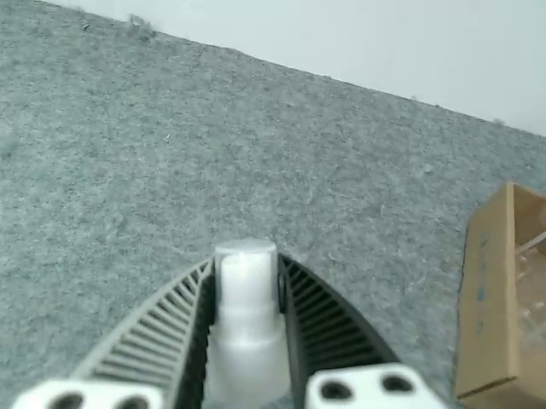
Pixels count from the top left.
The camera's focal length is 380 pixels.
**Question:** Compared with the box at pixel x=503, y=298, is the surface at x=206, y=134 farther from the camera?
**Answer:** yes

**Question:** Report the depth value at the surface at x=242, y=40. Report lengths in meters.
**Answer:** Its depth is about 0.413 meters.

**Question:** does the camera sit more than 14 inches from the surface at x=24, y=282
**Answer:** no

